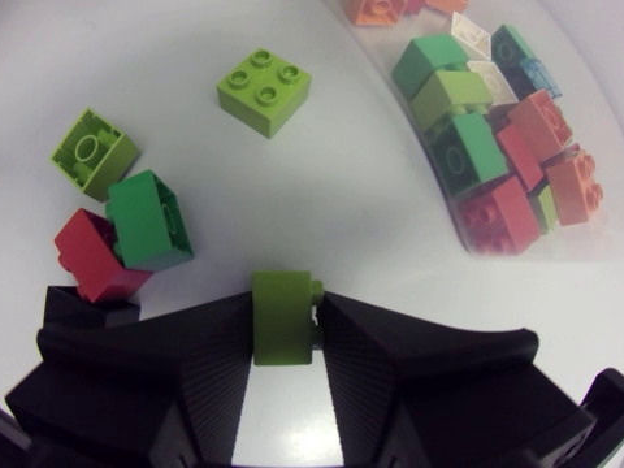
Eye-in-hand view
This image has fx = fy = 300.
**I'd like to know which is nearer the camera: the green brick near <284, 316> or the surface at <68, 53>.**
the green brick near <284, 316>

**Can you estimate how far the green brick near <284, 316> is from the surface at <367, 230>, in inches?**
roughly 2.3 inches

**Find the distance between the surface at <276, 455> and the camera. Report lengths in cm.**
roughly 11.0 centimetres

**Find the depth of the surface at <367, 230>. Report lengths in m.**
roughly 0.133 metres

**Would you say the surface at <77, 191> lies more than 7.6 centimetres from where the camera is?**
yes

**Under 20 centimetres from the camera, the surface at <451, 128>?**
yes

